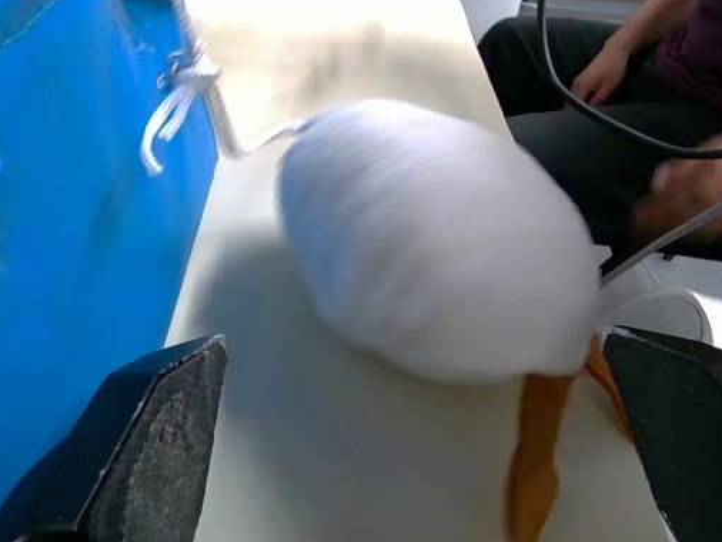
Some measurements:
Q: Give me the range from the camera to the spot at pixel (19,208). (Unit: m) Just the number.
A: 0.090
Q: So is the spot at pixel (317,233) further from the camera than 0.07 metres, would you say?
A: yes
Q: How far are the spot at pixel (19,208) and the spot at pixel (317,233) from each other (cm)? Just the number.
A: 5.7
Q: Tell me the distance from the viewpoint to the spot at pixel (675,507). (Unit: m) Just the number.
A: 0.079
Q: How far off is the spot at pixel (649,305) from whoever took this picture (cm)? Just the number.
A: 35.8
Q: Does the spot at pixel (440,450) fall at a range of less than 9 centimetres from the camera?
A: no
